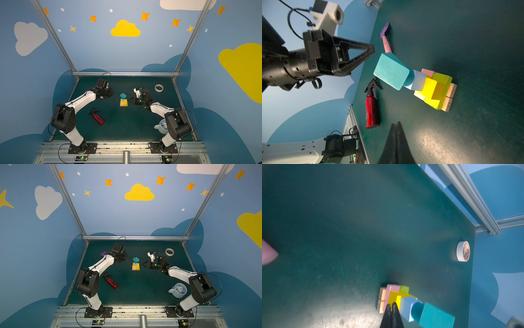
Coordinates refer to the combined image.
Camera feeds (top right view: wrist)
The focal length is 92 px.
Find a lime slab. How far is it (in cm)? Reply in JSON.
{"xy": [445, 81], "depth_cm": 16.2}
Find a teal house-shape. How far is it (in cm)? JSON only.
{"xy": [391, 72], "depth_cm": 11.5}
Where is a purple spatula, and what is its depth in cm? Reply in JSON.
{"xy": [385, 41], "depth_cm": 39.4}
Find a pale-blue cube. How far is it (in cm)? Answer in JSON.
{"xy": [418, 82], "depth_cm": 15.0}
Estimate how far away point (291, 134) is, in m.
0.567
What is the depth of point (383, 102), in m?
0.355
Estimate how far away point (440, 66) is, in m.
0.206
